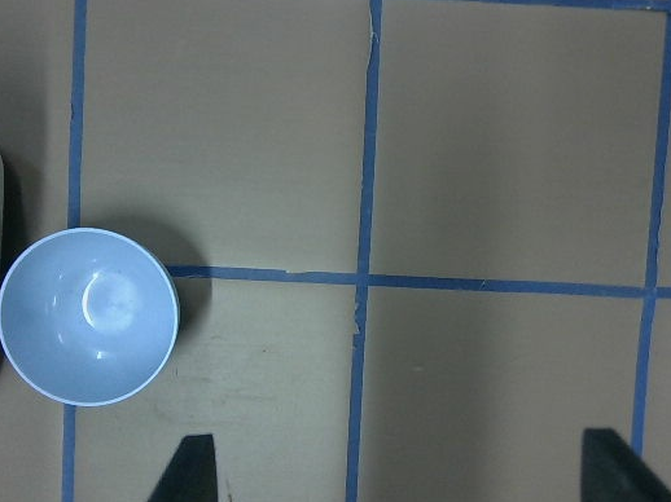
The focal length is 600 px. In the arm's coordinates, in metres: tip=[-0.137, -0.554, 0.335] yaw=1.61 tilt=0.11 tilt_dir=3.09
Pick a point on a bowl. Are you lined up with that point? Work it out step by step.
Bowl: at (87, 308)
Spot straight below the gripper: (362, 298)
Gap right in the picture ≈ -0.230 m
Gap up in the picture ≈ -0.003 m
Picture right, in the arm's axes = (cos(yaw), sin(yaw)) = (cos(1.61), sin(1.61)) = (-0.039, 0.999)
Picture up, in the arm's axes = (-sin(yaw), cos(yaw)) = (-0.999, -0.039)
Move = gap right × picture right + gap up × picture up = -0.230 × (-0.039, 0.999) + (-0.003) × (-0.999, -0.039) = (0.012, -0.230) m
Target = tip + move = (-0.137, -0.554) + (0.012, -0.230) = (-0.125, -0.784) m
Distance to move = √(0.012² + (-0.230)²) = 0.230 m
Lined up (within 0.02 m)? 0.230 ≥ 0.02, so no
